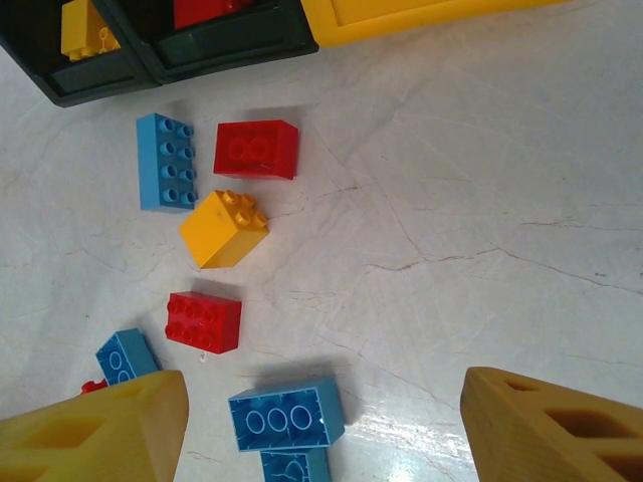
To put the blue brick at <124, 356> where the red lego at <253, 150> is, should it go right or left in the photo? right
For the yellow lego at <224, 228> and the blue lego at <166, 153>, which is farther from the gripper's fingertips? blue lego
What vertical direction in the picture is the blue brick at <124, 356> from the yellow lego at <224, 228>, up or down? down
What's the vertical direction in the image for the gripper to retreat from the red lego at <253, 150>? down
